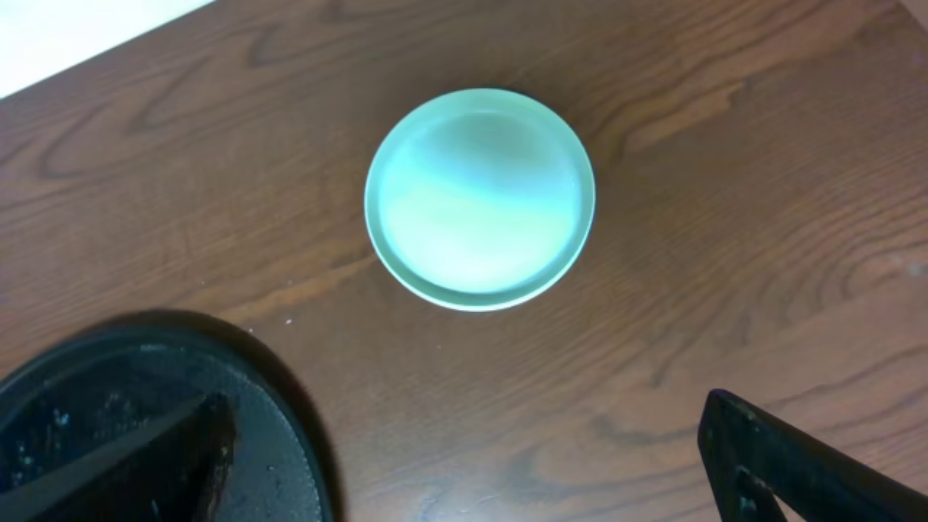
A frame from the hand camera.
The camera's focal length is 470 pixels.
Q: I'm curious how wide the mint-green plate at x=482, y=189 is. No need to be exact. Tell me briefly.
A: roughly 19 cm
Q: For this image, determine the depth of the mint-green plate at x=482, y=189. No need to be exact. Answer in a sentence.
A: It's roughly 40 cm from the lens.
